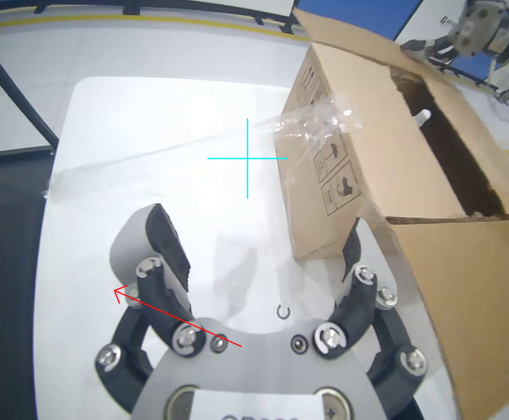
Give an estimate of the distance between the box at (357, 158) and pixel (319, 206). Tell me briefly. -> The distance is about 71 millimeters.
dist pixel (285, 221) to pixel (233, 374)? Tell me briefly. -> My estimate is 251 millimeters.
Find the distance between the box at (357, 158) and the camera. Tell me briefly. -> About 157 millimeters from the camera.
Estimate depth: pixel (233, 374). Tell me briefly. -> That's 51 millimeters.
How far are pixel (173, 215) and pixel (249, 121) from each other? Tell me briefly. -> Roughly 228 millimeters in a straight line.
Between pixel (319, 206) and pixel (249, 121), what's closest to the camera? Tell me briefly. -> Closer: pixel (319, 206)
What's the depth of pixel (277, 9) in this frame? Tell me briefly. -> 1715 millimeters or so.
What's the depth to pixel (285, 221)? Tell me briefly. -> About 296 millimeters.
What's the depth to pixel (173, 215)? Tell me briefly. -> Pixel (173, 215) sits about 259 millimeters away.
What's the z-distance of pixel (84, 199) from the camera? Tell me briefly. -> Maybe 237 millimeters.
